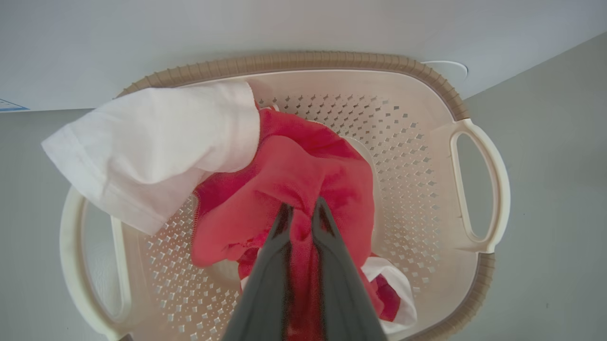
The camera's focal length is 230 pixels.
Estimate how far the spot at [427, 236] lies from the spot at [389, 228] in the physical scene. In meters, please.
0.043 m
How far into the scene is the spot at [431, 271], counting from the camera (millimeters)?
203 mm
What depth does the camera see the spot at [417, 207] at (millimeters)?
219 mm
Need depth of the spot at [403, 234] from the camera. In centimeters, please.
23.1 cm
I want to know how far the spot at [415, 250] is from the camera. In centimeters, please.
21.8 cm
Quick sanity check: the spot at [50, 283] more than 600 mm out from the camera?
no
